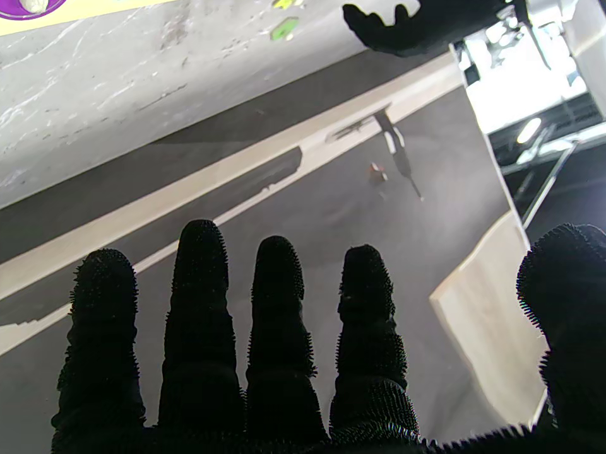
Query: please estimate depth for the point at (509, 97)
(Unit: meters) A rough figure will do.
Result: 3.49 meters
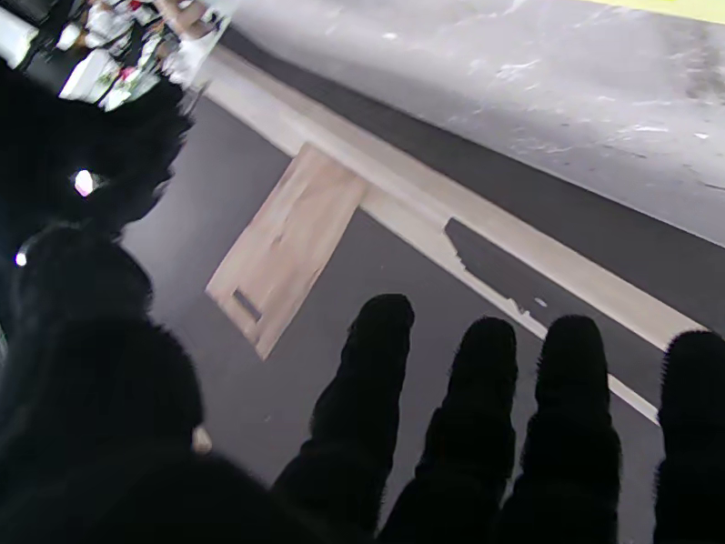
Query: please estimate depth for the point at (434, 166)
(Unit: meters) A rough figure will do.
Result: 0.65 meters
